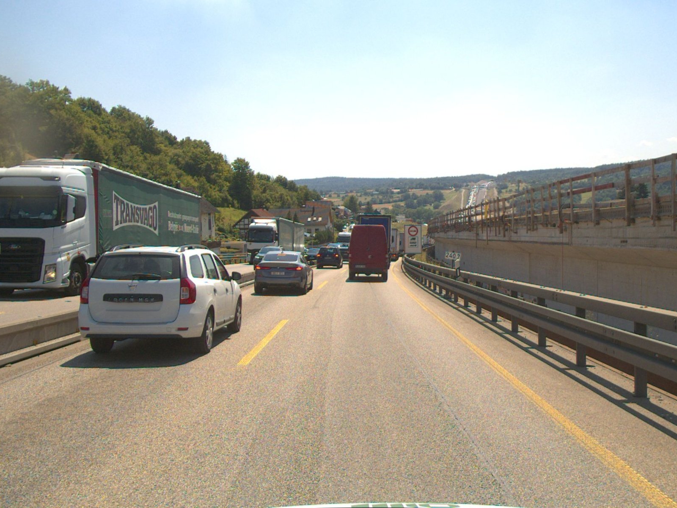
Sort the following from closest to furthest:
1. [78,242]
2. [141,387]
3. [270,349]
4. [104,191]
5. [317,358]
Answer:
[141,387] < [317,358] < [270,349] < [78,242] < [104,191]

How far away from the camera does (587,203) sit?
22712 mm

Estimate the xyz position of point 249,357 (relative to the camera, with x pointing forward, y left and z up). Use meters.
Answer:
(9.79, 1.26, -1.41)

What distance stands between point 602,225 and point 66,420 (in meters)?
19.1

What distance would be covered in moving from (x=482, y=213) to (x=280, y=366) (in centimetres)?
3459

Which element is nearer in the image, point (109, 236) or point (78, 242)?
point (78, 242)

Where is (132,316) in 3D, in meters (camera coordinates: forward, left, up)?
(8.83, 2.62, -0.75)

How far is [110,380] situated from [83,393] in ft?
1.89

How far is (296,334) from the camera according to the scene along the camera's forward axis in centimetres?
1250

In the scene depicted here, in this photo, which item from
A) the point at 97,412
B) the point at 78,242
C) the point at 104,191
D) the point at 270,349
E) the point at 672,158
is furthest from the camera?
the point at 104,191

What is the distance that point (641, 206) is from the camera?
61.9 ft

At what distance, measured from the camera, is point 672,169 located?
1655 cm

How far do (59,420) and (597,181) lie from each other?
19.5m

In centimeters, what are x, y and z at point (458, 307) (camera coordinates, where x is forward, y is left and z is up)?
(1892, -333, -141)

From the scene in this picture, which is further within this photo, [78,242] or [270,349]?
[78,242]

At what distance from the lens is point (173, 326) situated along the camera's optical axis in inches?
348

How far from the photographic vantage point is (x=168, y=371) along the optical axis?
28.6 ft

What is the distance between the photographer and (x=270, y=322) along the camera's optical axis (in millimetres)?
14556

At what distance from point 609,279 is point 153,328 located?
1936cm

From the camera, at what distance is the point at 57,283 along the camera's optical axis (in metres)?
20.9

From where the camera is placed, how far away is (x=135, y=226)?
2662 centimetres

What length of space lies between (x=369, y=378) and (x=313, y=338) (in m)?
3.75

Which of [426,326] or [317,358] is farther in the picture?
[426,326]
